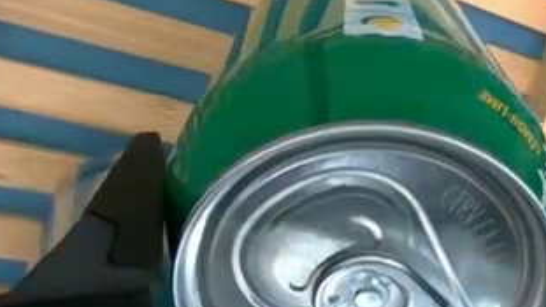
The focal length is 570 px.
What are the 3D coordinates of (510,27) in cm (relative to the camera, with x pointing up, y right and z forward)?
(5.2, 9.8, 22.2)

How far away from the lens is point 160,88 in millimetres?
200

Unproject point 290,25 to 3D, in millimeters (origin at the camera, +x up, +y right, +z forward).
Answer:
(22, 3, 95)

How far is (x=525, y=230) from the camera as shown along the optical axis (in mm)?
77

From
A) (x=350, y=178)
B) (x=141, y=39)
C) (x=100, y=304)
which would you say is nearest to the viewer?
(x=100, y=304)

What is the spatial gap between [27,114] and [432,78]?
0.504 feet

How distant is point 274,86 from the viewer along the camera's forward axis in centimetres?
8.0

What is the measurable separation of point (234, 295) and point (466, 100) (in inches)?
1.69

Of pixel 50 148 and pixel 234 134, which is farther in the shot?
pixel 50 148

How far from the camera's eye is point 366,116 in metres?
0.07

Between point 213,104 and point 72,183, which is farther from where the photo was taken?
point 72,183

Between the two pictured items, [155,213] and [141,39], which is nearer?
[155,213]

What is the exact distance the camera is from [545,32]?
0.22 metres

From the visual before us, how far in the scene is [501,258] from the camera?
80 mm

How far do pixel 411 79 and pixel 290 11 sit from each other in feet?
0.12

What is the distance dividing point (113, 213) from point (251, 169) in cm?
2.0

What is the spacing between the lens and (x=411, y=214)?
3.06 inches

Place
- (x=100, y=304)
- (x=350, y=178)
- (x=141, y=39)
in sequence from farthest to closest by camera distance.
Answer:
(x=141, y=39) > (x=350, y=178) > (x=100, y=304)

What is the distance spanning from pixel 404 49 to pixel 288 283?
0.122 feet

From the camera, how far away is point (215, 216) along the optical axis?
78 mm

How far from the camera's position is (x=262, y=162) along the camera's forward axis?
0.07 metres

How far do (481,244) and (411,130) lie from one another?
2.1 cm

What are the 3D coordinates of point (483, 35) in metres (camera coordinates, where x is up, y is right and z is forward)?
(0.048, 0.086, 0.221)
